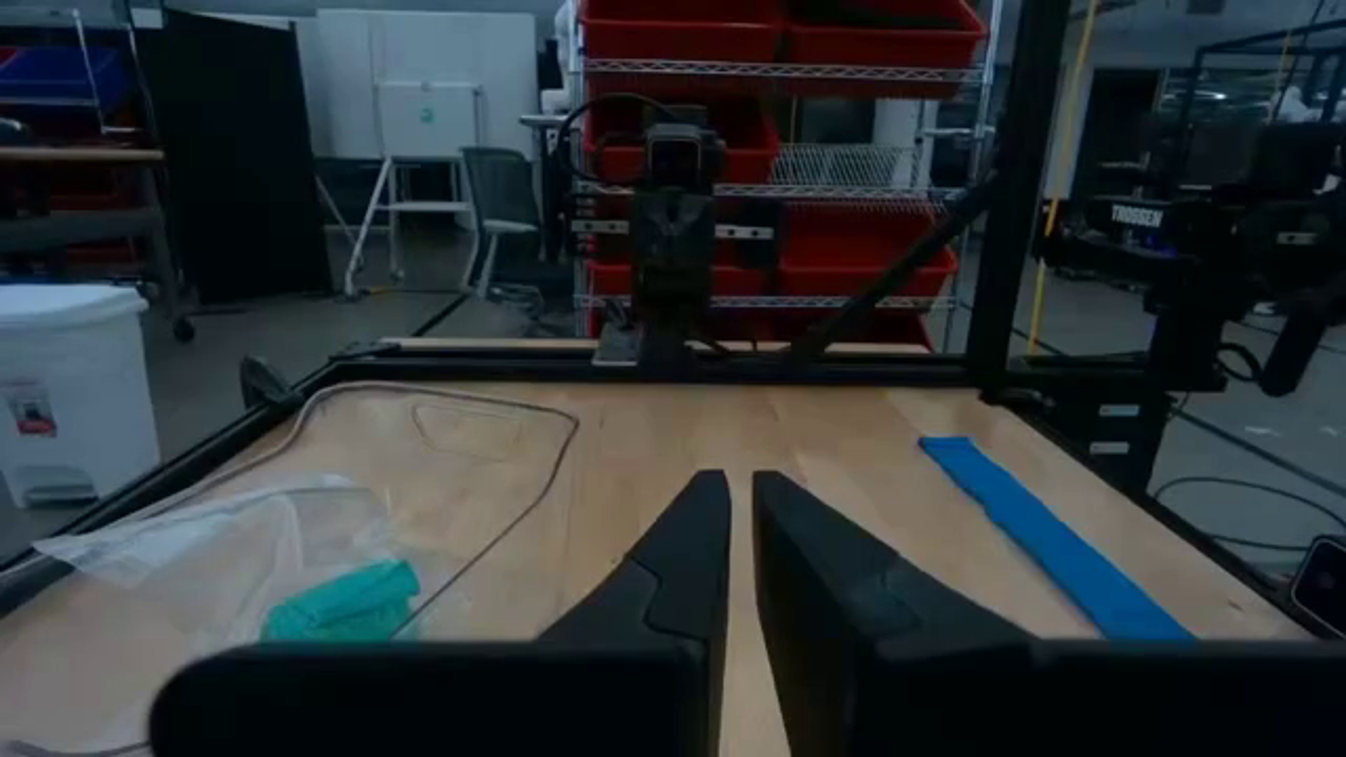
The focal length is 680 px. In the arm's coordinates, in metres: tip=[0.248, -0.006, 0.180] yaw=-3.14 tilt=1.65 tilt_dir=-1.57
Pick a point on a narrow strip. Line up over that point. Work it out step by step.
Narrow strip: pixel (1042, 543)
Going straight down, the gripper lands: below the image
Error right in the image ≈ 0.222 m
Error up in the image ≈ 0.283 m
Image right, in the arm's axes = (cos(yaw), sin(yaw)) = (cos(-3.14), sin(-3.14)) = (-1.000, -0.002)
Image up, in the arm's axes = (-sin(yaw), cos(yaw)) = (0.002, -1.000)
Move = error right · image right + error up · image up = 0.222 · (-1.000, -0.002) + 0.283 · (0.002, -1.000) = (-0.221, -0.283) m
New position = tip + move = (0.248, -0.006) + (-0.221, -0.283) = (0.027, -0.289) m
Distance to move = √((-0.221)² + (-0.283)²) = 0.359 m
Lined up before the move (within 0.02 m)? 0.359 ≥ 0.02, so no
